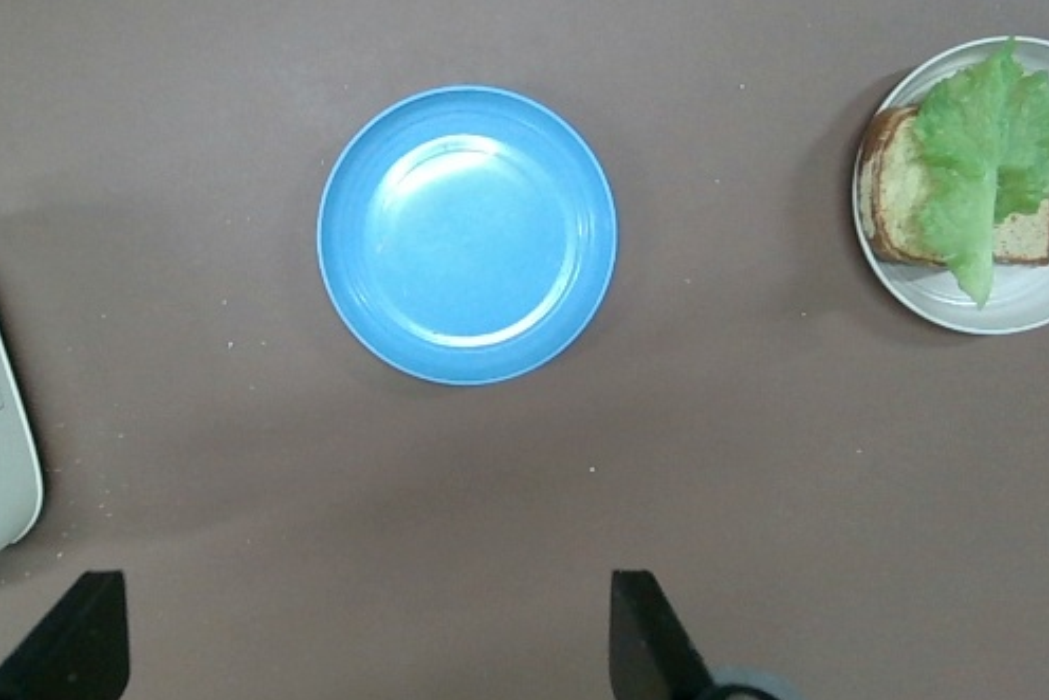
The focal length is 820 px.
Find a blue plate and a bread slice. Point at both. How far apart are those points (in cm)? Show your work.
Blue plate: at (466, 216), depth ≈ 55.6 cm
Bread slice: at (893, 178), depth ≈ 52.0 cm
Difference across the image ≈ 27.2 cm
Depth difference = 55.6 - 52.0 = 3.6 cm
Straight-line distance = √(difference across the image² + depth difference²) = √(27.2² + 3.6²) = 27.4 cm
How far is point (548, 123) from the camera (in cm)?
54.0
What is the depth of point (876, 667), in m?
0.595
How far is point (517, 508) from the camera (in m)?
0.583
